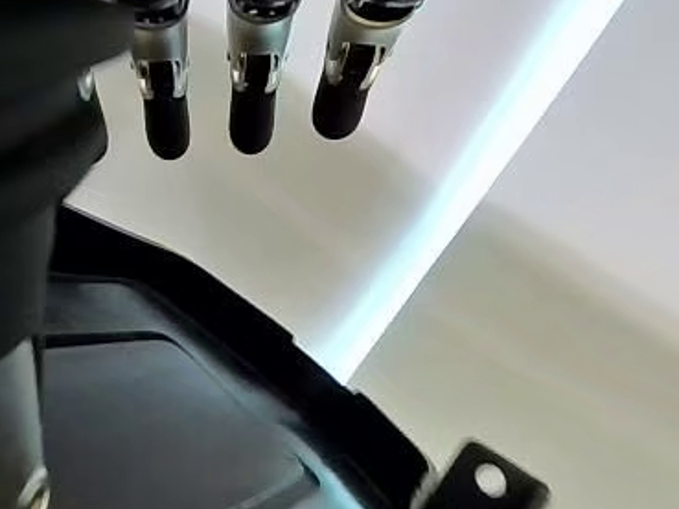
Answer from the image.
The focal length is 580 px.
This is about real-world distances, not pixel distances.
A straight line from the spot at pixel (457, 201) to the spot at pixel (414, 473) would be 44.3 centimetres long.
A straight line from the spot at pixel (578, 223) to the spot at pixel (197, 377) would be 51.6 centimetres long.
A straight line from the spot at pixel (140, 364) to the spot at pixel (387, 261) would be 52.8 centimetres long.
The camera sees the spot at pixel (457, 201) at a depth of 67.2 centimetres.
